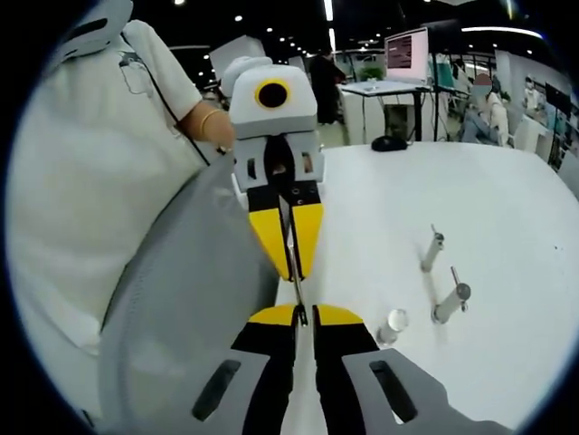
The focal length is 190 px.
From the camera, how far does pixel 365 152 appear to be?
49.3 cm

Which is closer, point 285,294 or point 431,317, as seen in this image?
point 431,317

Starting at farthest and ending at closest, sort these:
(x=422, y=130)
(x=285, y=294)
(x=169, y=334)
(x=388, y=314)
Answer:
1. (x=422, y=130)
2. (x=285, y=294)
3. (x=388, y=314)
4. (x=169, y=334)

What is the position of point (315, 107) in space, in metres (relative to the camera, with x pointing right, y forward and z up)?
(0.013, 0.142, 0.096)

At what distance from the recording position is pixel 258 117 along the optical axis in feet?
0.462

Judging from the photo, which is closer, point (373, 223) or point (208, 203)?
point (208, 203)

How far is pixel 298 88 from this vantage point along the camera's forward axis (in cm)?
12.4

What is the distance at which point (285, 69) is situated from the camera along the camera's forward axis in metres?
0.112

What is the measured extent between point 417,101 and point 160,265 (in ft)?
3.268

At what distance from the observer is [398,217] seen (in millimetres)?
293

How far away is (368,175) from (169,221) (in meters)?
0.394

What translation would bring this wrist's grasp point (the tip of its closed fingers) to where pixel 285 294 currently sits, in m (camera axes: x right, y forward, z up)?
(-0.023, 0.118, -0.036)

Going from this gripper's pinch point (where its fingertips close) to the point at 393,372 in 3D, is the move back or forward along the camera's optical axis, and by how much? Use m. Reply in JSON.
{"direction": "back", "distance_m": 0.083}

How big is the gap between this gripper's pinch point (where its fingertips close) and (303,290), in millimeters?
120

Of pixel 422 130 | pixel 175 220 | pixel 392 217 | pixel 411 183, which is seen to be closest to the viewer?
pixel 175 220

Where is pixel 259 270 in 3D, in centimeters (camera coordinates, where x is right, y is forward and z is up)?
(-6.7, 30.5, -8.2)

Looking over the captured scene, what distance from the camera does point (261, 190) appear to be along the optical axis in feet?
0.434

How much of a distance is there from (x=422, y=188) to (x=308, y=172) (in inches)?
12.31

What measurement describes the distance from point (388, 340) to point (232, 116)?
10.32 inches

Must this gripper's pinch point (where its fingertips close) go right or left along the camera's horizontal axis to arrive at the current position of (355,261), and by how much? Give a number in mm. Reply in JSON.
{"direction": "right", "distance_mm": 73}

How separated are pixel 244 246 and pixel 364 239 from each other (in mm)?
187

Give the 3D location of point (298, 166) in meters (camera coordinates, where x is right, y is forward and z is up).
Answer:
(-0.001, 0.145, 0.042)

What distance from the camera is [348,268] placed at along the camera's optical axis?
25.0 centimetres

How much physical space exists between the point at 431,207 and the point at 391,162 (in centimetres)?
18.2

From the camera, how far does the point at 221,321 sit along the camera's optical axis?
8.81 inches

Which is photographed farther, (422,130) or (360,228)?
(422,130)

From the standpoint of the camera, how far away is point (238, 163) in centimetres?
14.6
